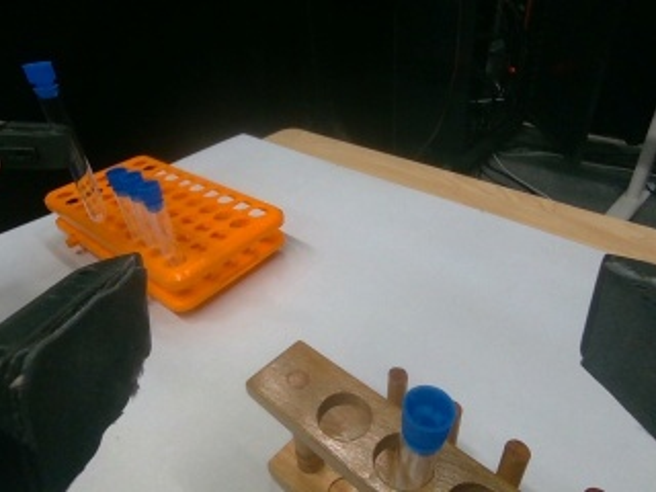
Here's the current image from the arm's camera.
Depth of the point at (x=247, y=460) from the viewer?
26.0 centimeters.
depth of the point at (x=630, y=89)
185.0 centimeters.
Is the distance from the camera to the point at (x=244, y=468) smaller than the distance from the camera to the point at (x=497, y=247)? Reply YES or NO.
YES.
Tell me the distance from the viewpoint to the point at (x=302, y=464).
23.4 centimeters.
